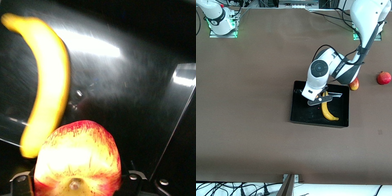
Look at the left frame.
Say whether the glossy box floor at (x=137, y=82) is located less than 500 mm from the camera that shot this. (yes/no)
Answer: Yes.
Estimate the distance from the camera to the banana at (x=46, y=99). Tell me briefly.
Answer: 198 mm.
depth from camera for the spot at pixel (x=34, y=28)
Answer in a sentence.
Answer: I'd say 192 mm.
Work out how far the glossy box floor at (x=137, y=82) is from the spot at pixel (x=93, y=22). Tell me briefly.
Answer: Just about 102 mm.
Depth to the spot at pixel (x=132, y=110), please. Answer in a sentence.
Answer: It's 239 mm away.
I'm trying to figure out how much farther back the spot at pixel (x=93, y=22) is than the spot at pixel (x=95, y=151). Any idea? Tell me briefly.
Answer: Looks like 112 mm.
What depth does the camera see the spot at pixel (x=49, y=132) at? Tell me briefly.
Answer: Looks like 208 mm.
